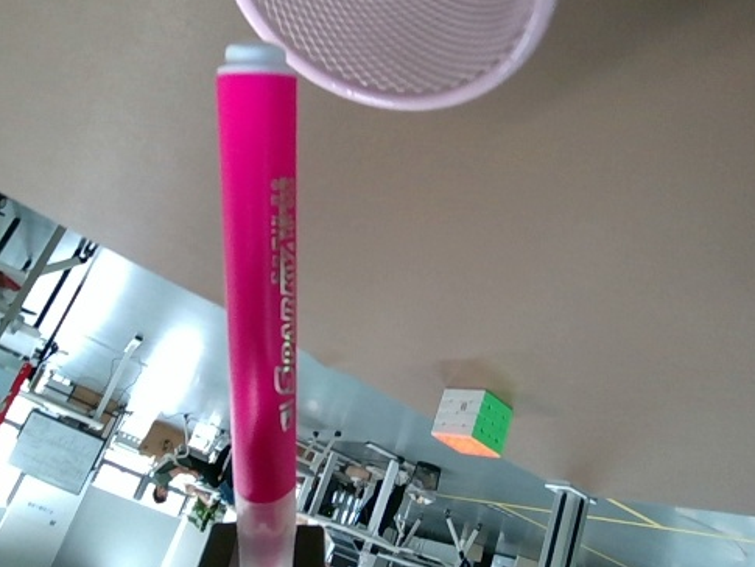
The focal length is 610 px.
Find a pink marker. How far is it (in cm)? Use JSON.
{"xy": [256, 81], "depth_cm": 10.1}
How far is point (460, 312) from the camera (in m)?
0.523
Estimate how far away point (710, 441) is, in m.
0.582
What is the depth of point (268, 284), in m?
0.116
